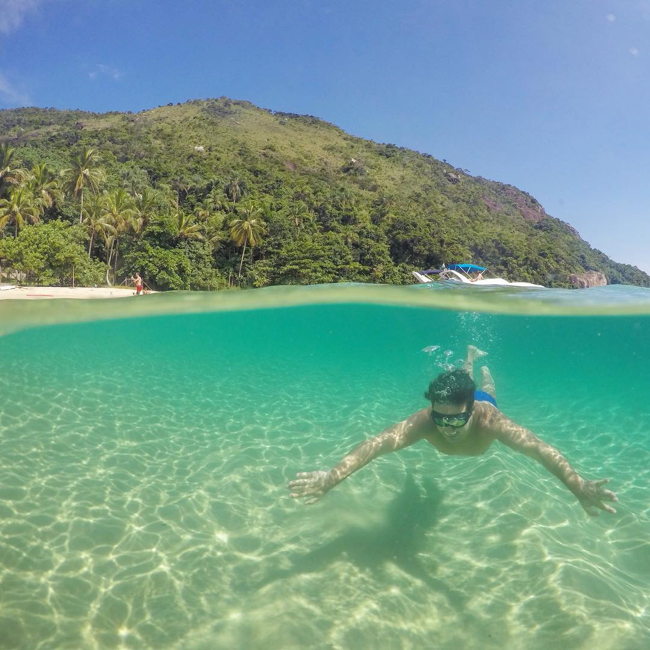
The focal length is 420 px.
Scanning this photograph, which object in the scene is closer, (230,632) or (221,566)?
(230,632)

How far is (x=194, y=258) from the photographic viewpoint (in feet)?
132

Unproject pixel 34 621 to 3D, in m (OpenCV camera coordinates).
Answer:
(-2.44, 2.48, 3.48)

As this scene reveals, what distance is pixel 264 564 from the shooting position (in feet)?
14.2

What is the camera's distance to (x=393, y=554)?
14.7 ft

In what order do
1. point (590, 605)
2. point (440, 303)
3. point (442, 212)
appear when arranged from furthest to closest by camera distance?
point (442, 212) > point (440, 303) > point (590, 605)

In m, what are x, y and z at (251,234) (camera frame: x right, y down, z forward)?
(-7.49, -9.20, 42.25)

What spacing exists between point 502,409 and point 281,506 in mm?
8047

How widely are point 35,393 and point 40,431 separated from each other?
270cm

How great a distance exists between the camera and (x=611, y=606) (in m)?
3.85

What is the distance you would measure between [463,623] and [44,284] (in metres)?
34.0

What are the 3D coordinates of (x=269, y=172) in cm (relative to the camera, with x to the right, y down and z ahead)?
(-880, -2437, 6644)

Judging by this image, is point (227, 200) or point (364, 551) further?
point (227, 200)

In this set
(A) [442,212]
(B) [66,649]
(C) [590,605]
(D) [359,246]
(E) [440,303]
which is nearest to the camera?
(B) [66,649]

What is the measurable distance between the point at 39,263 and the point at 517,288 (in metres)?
29.4

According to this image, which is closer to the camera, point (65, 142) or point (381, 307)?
point (381, 307)

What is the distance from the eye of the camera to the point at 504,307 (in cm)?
2128

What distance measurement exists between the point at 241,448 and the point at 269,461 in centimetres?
77

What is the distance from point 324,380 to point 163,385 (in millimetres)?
5379

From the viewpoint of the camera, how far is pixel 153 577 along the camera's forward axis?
13.3ft

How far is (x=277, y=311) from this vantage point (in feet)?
88.7

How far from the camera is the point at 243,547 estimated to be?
4605 mm

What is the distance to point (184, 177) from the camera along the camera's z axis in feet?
196
